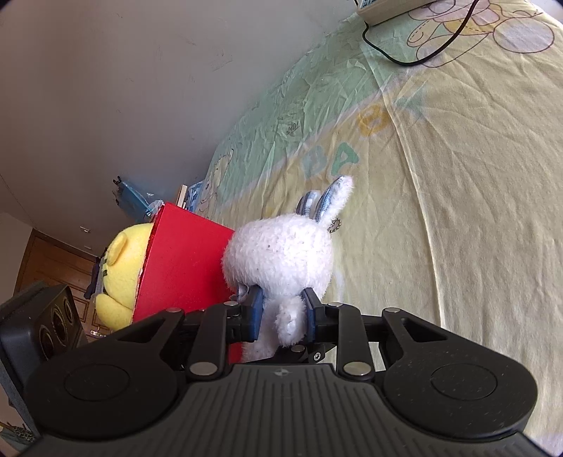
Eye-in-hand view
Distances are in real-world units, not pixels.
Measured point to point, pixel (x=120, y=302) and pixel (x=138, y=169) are 0.864 m apart.
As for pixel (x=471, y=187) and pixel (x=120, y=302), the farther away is pixel (x=120, y=302).
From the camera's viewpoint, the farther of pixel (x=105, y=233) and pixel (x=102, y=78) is pixel (x=105, y=233).
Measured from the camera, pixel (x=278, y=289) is 0.135 m away.
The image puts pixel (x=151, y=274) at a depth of 0.216 m.
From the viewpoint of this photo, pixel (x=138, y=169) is 0.903 m away.
